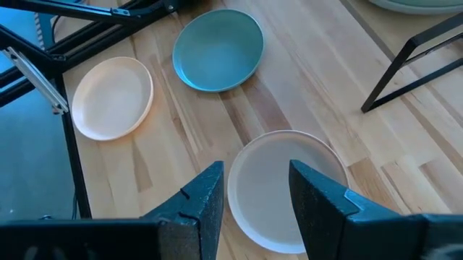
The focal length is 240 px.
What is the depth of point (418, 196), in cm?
34.0
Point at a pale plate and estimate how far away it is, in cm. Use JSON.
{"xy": [113, 97], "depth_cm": 50.4}
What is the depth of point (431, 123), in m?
0.363
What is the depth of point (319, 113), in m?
0.404
